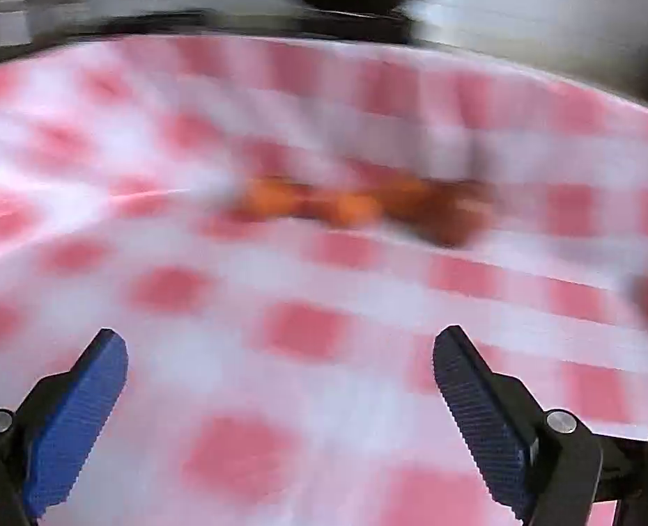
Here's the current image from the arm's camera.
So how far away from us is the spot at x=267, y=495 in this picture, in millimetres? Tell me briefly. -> Its depth is about 199 millimetres.
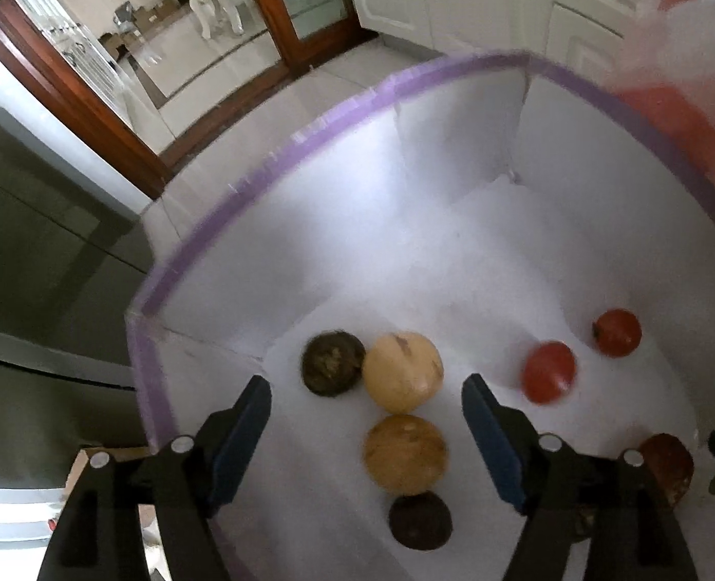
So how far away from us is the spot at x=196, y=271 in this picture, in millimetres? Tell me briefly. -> Its depth is about 119 millimetres.
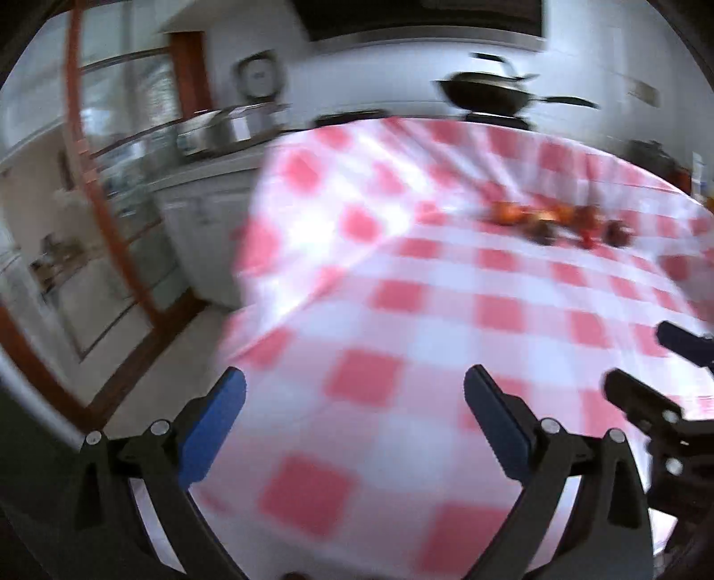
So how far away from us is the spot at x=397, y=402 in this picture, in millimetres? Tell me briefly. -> Its depth is about 205 millimetres.
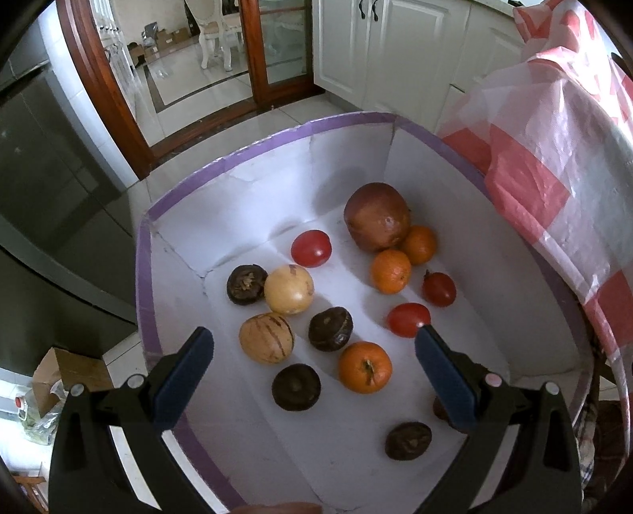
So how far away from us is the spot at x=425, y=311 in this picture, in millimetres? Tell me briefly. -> Its depth is about 197 millimetres.
